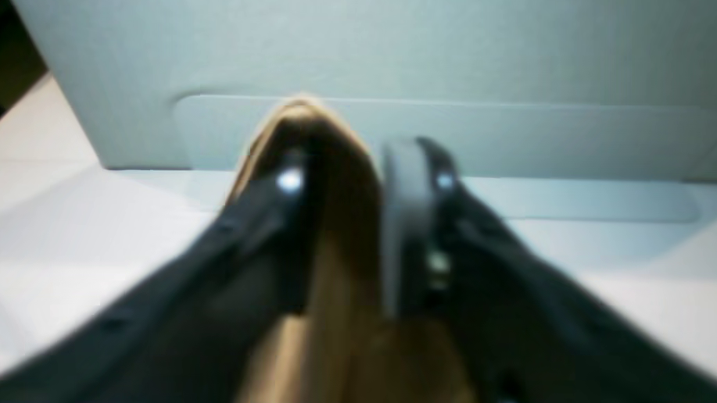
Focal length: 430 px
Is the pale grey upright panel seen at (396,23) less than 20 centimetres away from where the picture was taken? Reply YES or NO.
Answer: NO
